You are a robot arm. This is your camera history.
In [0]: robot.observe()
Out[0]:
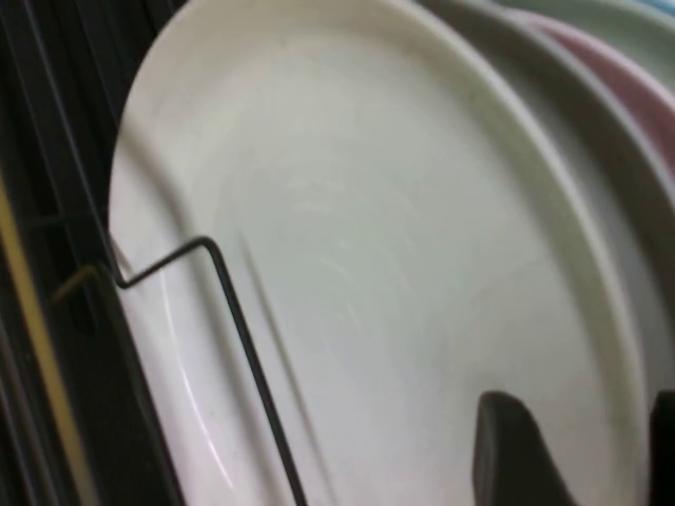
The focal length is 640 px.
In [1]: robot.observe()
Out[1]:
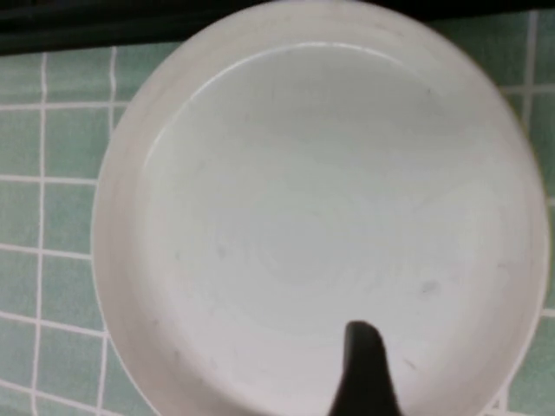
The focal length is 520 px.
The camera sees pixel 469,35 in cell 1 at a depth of 22 cm.
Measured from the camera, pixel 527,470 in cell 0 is 9 cm away.
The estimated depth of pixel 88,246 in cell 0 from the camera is 27 cm.
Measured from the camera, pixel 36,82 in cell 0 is 28 cm away.
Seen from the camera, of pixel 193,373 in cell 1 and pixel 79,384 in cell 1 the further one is pixel 79,384 in cell 1.
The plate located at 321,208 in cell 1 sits 25 cm from the camera.
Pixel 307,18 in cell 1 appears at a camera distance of 23 cm.
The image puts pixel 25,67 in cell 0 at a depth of 28 cm.
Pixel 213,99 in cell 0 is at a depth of 20 cm.
